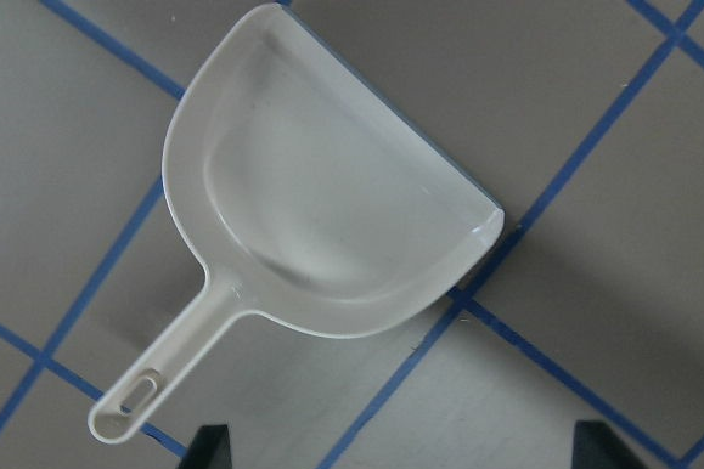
Question: From this photo, how wide is the dustpan handle, in inches? Number only.
Answer: 1.2

Question: What's the biggest dimension of the dustpan handle, in inches? Number only.
Answer: 5.5

